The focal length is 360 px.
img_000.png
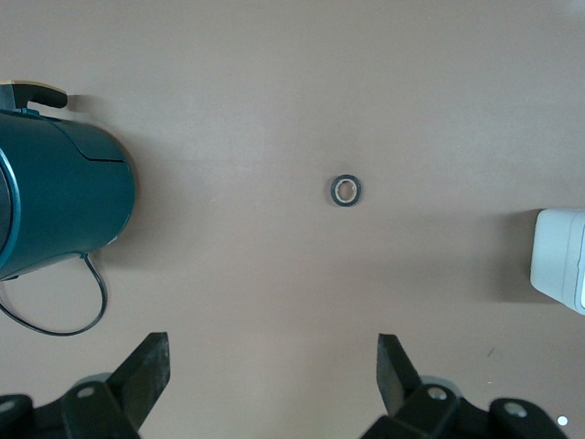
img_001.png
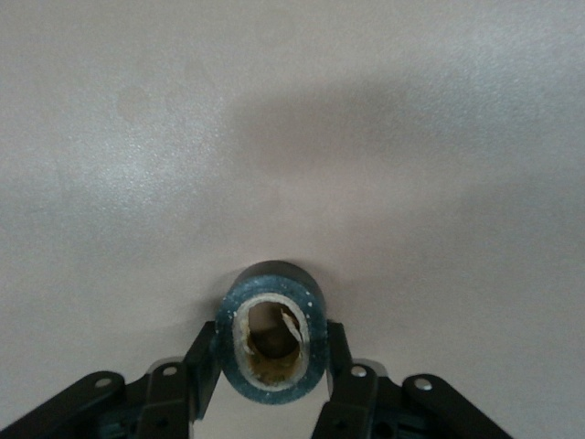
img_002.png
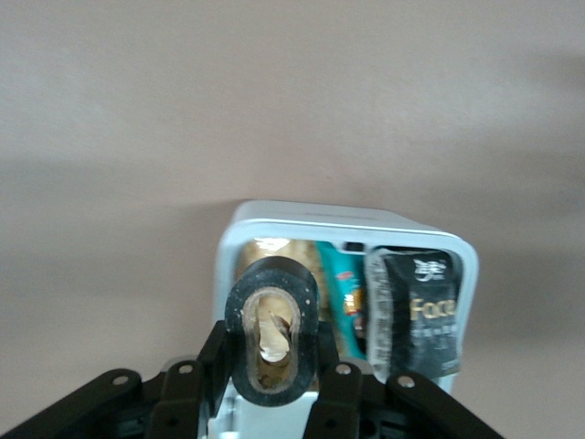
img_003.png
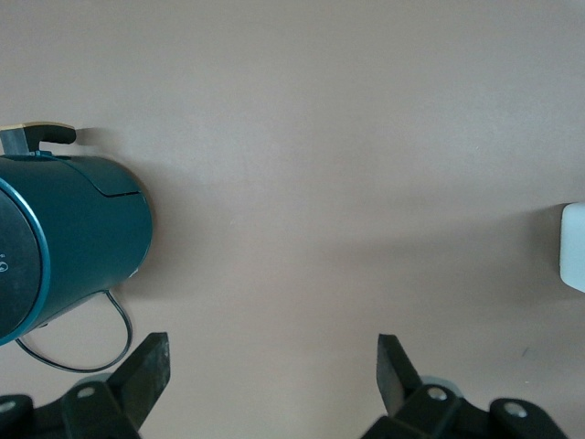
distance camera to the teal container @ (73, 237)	41 centimeters
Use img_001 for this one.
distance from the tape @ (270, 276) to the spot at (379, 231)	5 centimeters
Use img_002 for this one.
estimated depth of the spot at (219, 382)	14 centimeters
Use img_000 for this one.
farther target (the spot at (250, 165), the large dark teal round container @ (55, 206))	the spot at (250, 165)
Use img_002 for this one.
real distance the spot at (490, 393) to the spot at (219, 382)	35 centimeters
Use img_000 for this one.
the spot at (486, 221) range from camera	61 centimeters
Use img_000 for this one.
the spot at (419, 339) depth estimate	64 centimeters
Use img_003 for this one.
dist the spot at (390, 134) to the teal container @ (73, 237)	48 centimeters
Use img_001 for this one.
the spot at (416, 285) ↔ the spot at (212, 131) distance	10 centimeters
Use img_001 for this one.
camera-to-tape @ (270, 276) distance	13 centimeters
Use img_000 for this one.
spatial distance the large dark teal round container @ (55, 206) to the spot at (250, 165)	29 centimeters
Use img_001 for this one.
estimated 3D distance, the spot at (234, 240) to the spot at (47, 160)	8 centimeters
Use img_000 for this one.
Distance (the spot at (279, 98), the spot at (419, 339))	49 centimeters
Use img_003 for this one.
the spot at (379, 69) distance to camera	57 centimeters
